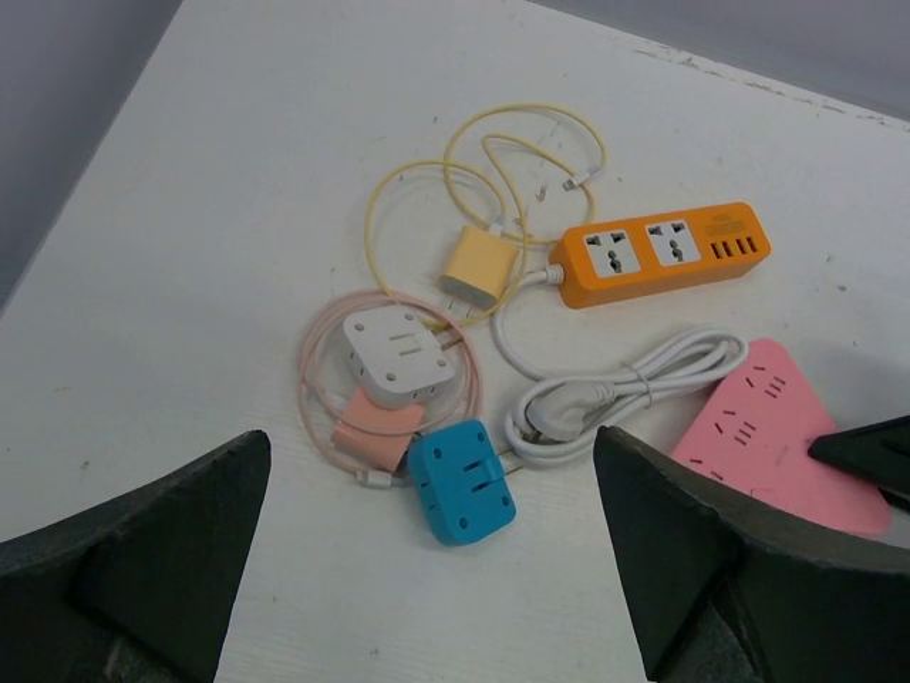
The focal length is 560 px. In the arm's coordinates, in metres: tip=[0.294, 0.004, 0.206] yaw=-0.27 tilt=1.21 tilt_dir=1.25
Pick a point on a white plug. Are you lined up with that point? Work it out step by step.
White plug: pixel (395, 359)
Going straight down, the gripper lands at: (398, 503)
Error right in the picture: about -0.006 m
Error up in the picture: about 0.077 m
Picture right, in the arm's axes = (cos(yaw), sin(yaw)) = (cos(-0.27), sin(-0.27)) = (0.964, -0.267)
Picture up, in the arm's axes = (-sin(yaw), cos(yaw)) = (0.267, 0.964)
Move = error right * picture right + error up * picture up = -0.006 * (0.964, -0.267) + 0.077 * (0.267, 0.964) = (0.015, 0.076) m
Target = tip + move = (0.294, 0.004) + (0.015, 0.076) = (0.309, 0.080) m
Distance to move = sqrt(0.015^2 + 0.076^2) = 0.077 m
Lined up (within 0.02 m)? 0.077 >= 0.02, so no
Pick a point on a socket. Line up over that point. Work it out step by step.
Socket: pixel (750, 437)
Going straight down, the gripper lands at: (398, 503)
Error right in the picture: about 0.208 m
Error up in the picture: about 0.038 m
Picture right, in the arm's axes = (cos(yaw), sin(yaw)) = (cos(-0.27), sin(-0.27)) = (0.964, -0.267)
Picture up, in the arm's axes = (-sin(yaw), cos(yaw)) = (0.267, 0.964)
Move = error right * picture right + error up * picture up = 0.208 * (0.964, -0.267) + 0.038 * (0.267, 0.964) = (0.211, -0.019) m
Target = tip + move = (0.294, 0.004) + (0.211, -0.019) = (0.505, -0.015) m
Distance to move = sqrt(0.211^2 + (-0.019)^2) = 0.212 m
Lined up to begin with (within 0.02 m)? 0.212 >= 0.02, so no
